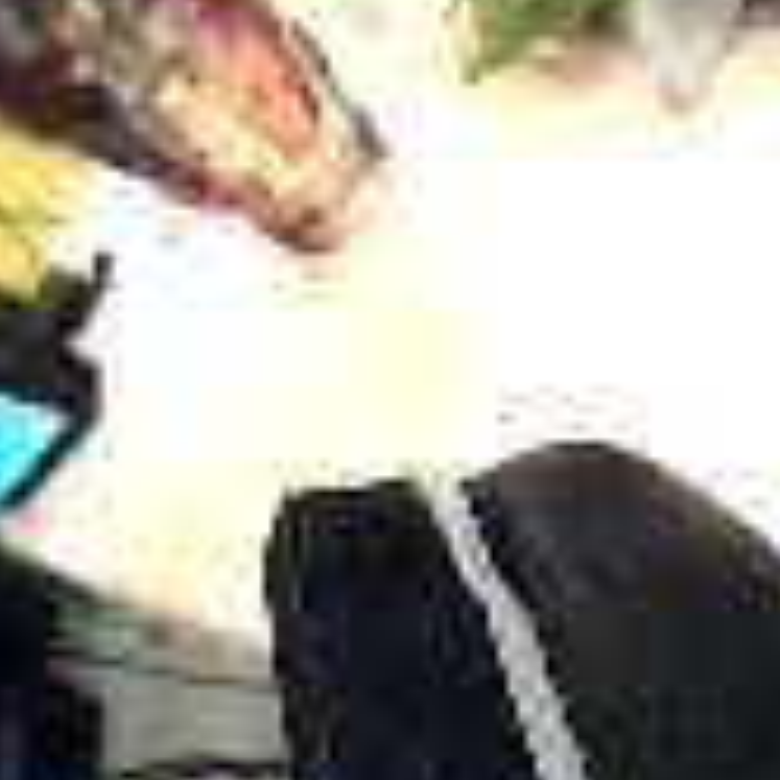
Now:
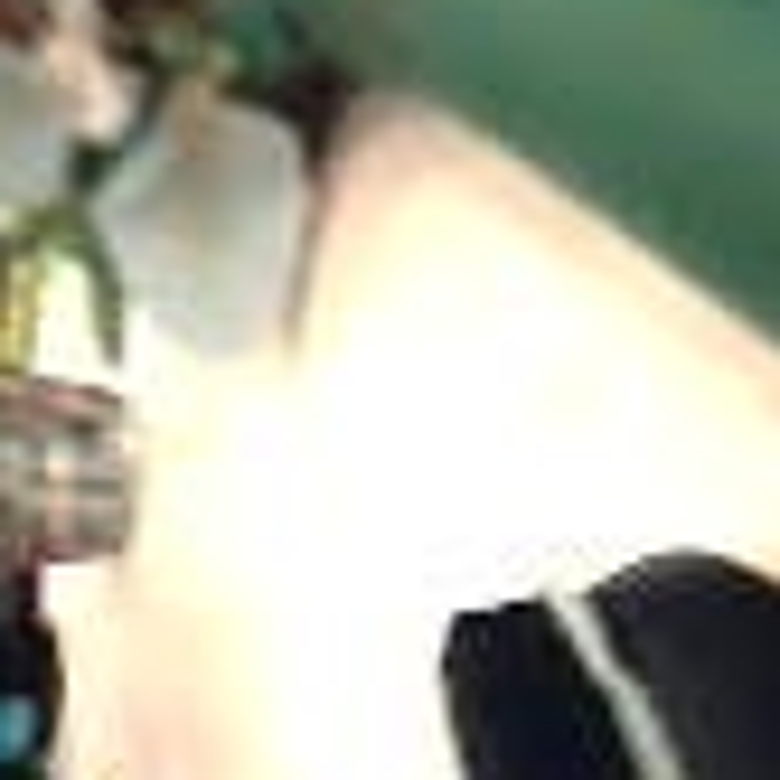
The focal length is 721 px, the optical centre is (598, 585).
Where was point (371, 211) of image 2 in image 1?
[774, 59]
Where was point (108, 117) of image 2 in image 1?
out of view
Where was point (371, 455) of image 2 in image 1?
[764, 177]
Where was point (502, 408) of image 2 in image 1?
out of view
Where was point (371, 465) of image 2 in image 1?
[764, 182]
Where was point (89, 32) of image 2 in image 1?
out of view
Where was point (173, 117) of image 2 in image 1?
out of view
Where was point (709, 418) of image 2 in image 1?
out of view
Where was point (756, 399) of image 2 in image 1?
out of view
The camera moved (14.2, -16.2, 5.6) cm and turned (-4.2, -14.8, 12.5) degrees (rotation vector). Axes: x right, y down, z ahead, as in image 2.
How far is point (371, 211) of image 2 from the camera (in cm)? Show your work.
Match in image 1: (774, 59)
Lens distortion: too large to triangulate
Depth ≈ 16.5 cm
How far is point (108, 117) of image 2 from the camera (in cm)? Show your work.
Match in image 1: out of view, so can't triangulate
Depth ≈ 13.0 cm
